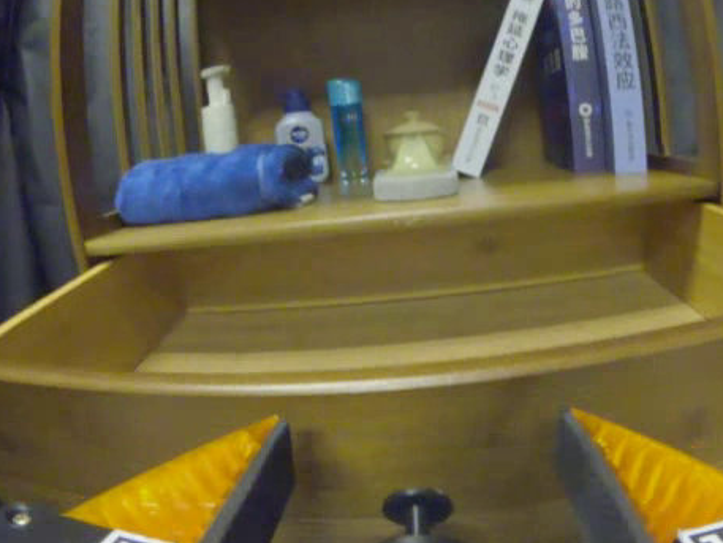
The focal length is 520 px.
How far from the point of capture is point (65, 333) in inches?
12.63

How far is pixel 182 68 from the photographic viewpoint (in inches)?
24.00

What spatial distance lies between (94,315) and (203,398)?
247 mm

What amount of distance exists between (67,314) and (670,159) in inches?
20.57

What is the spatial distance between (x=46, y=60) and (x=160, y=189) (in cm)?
54.0

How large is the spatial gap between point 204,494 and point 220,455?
0.021m

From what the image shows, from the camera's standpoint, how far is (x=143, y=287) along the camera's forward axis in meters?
0.442

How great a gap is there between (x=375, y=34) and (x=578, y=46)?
310 millimetres

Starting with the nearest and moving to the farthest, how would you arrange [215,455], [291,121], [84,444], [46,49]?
[215,455], [84,444], [291,121], [46,49]

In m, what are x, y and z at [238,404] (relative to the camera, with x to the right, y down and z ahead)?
(-0.041, 0.050, 0.163)

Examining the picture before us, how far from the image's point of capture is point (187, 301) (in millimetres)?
527

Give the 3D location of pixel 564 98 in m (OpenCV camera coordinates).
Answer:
(0.207, -0.203, 0.478)

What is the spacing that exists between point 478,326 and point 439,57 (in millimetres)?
447

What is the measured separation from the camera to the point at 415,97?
0.664 m

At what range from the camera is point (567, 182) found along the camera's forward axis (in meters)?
0.425

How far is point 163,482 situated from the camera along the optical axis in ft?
0.366

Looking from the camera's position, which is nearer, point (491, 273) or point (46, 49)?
point (491, 273)

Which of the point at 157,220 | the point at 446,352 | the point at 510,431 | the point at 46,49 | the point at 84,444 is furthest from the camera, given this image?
the point at 46,49

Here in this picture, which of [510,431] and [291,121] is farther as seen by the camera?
[291,121]

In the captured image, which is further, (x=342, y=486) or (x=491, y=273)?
(x=491, y=273)

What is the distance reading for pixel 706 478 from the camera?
0.093 m

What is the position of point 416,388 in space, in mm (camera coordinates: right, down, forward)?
(16, 41, 154)

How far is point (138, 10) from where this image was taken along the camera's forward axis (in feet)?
1.510
